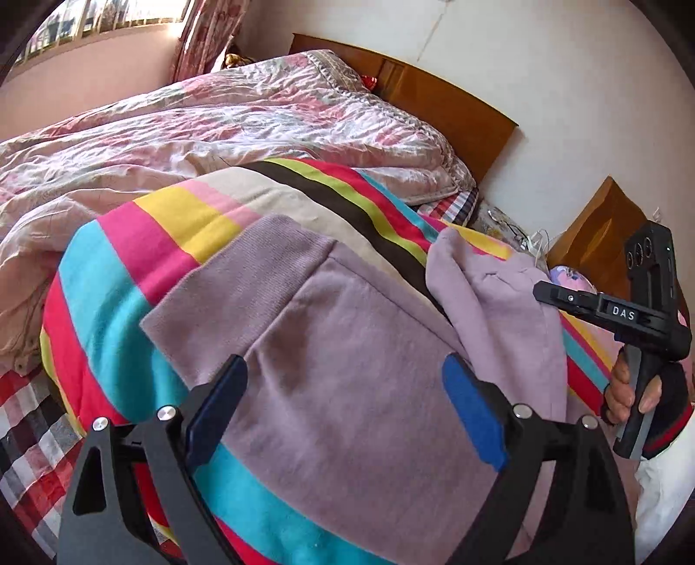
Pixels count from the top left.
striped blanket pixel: <143, 260>
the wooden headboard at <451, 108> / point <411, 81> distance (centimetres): 27.7
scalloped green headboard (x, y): Not in view.
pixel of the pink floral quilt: <217, 121>
